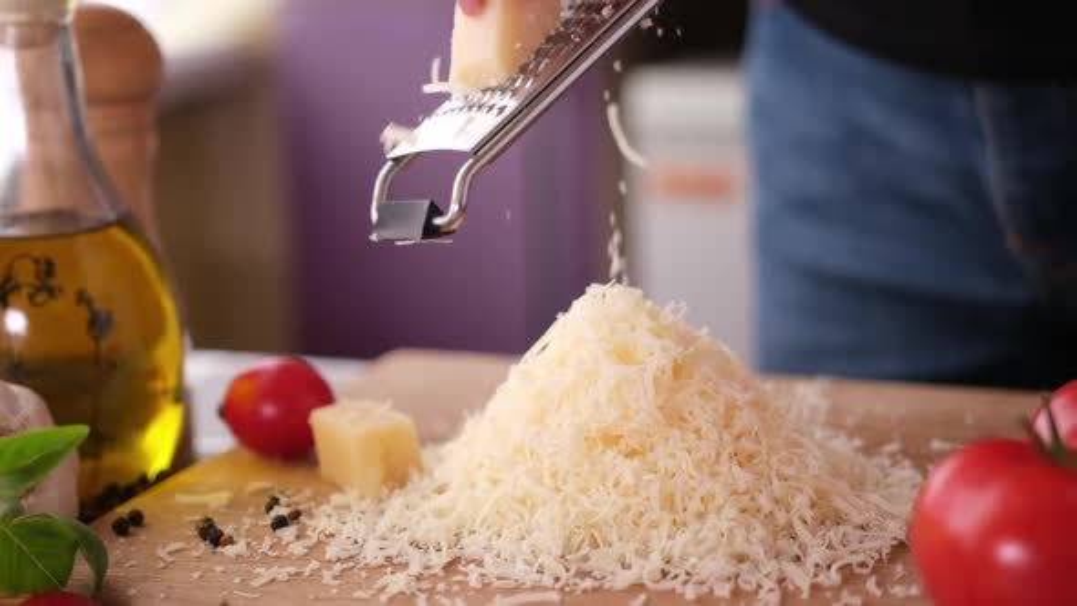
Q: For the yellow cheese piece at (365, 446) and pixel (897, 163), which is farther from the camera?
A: pixel (897, 163)
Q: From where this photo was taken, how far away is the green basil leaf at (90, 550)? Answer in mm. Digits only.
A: 547
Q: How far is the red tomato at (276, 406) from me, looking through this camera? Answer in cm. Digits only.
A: 66.3
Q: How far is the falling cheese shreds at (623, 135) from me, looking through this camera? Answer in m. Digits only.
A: 0.637
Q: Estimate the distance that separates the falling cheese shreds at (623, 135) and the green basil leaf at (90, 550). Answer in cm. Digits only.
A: 19.7
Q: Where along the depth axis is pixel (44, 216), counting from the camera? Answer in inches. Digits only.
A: 24.3
